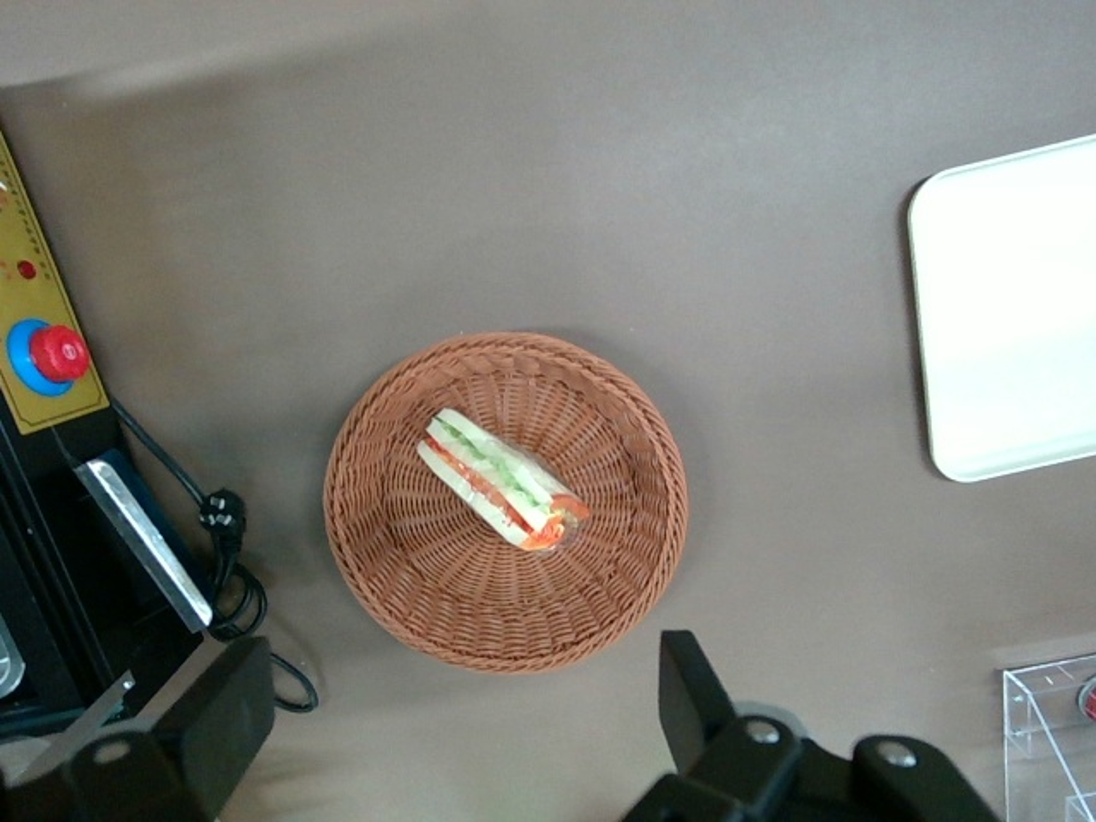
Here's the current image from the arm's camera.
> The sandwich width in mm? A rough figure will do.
54 mm
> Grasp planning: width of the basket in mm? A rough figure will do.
293 mm
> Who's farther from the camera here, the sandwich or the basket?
The basket
